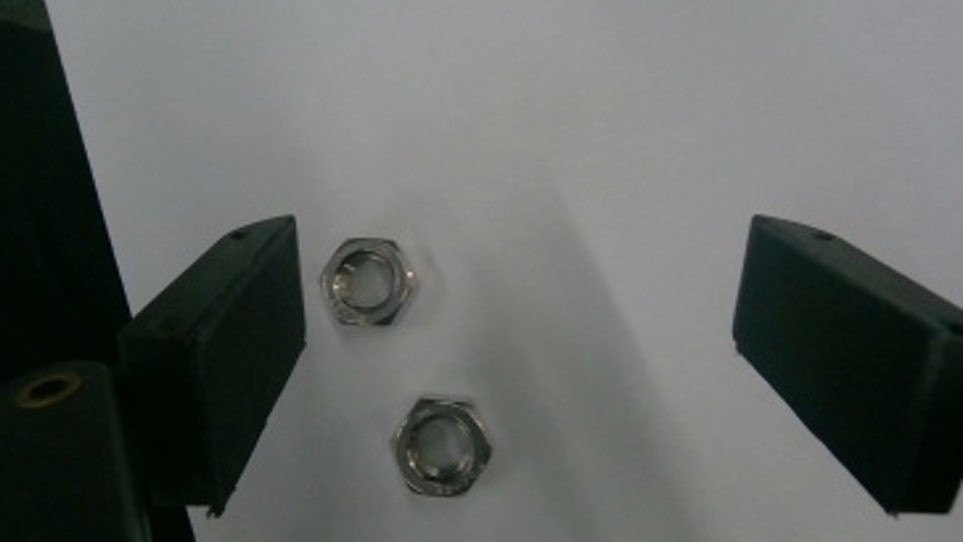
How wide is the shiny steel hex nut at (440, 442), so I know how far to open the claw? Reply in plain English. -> About 0.9 in, judging by the image.
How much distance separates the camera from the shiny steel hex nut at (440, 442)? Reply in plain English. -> 5.4 in.
